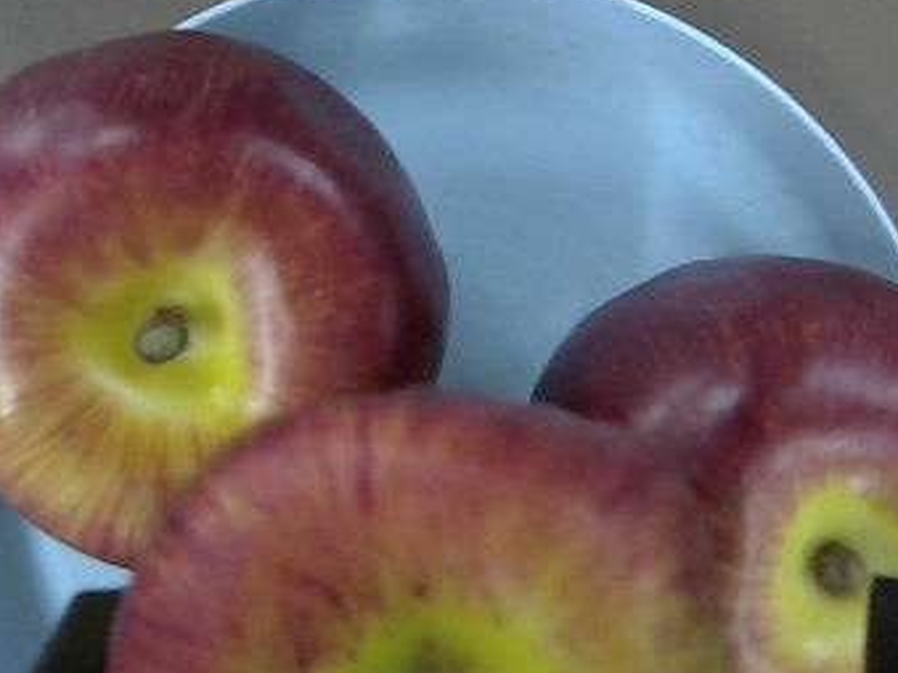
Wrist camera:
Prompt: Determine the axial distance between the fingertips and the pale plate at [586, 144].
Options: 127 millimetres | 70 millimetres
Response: 70 millimetres

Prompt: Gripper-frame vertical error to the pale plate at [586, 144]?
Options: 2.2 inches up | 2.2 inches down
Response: 2.2 inches up

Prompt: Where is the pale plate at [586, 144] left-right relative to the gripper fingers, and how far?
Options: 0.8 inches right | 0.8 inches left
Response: 0.8 inches right

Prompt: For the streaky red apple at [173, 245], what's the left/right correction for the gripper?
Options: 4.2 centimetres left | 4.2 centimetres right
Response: 4.2 centimetres left

